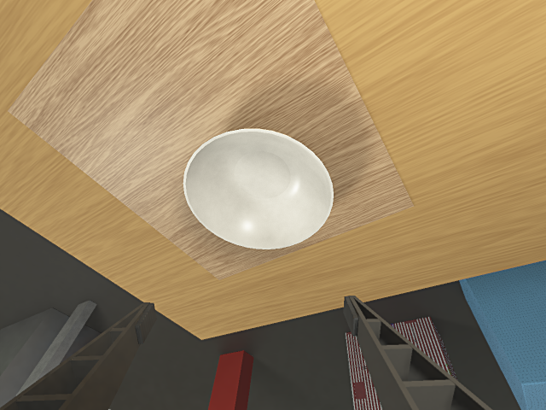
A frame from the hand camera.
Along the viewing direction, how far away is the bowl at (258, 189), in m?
0.397m
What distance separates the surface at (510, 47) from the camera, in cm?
26.8cm
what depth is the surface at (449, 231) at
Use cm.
42.4cm
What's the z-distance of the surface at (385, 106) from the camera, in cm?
31.3cm
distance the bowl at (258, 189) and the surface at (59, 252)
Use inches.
70.4in
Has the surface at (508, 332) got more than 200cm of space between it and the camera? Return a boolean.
False
